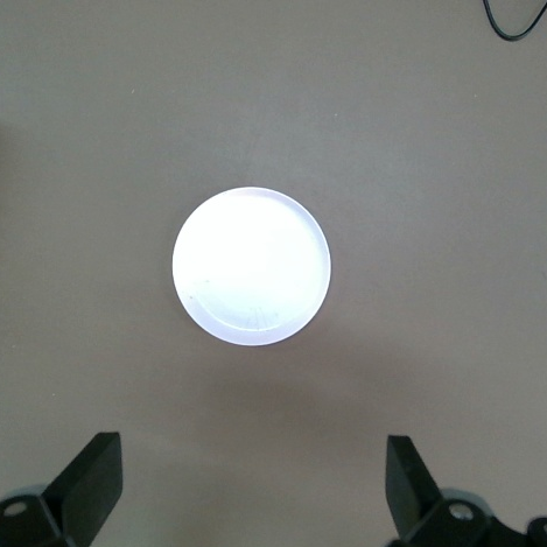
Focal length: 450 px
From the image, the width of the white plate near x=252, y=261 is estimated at 18.6 centimetres.
